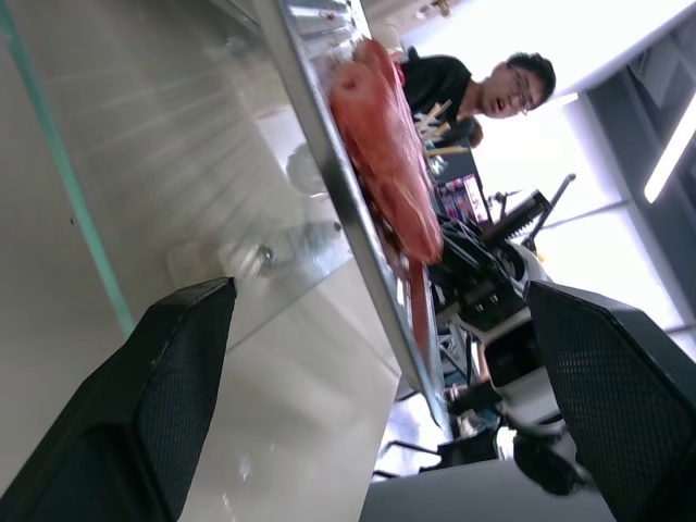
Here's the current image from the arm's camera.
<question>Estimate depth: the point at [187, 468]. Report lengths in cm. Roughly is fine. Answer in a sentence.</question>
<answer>Seen from the camera, the point at [187, 468] lies at a depth of 7 centimetres.</answer>
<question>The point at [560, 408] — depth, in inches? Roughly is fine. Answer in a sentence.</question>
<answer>Measured from the camera, the point at [560, 408] is 3 inches away.</answer>
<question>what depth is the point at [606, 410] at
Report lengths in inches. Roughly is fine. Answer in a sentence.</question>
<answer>In this image, the depth of the point at [606, 410] is roughly 3 inches.</answer>
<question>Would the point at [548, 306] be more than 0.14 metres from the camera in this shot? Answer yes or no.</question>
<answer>No.</answer>
